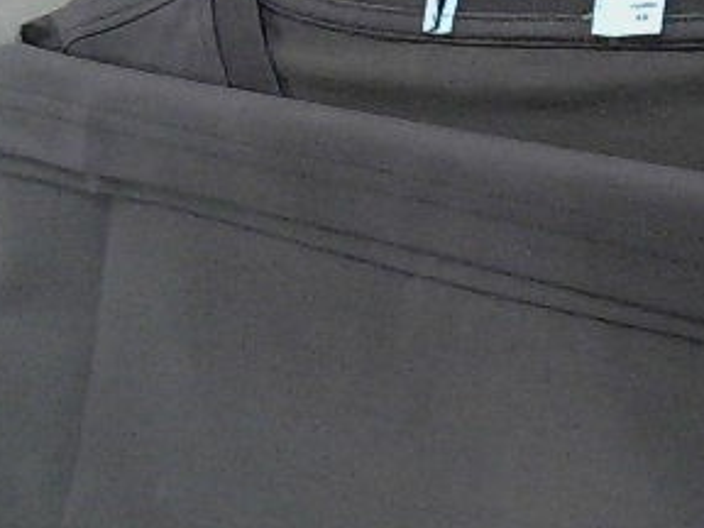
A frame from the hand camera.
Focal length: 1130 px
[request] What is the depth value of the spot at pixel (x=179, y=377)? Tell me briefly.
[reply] I'd estimate 35.4 cm.
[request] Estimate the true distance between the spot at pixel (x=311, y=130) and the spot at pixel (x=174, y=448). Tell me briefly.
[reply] Somewhere around 10.7 cm.
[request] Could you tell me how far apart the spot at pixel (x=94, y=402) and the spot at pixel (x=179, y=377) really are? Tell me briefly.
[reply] ~3.3 cm
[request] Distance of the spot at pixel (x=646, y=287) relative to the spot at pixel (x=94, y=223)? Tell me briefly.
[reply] 17.9 cm or so.
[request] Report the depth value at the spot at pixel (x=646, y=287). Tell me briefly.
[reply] It's roughly 28.9 cm from the lens.
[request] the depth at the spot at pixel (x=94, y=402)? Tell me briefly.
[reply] Its depth is about 36.8 cm.
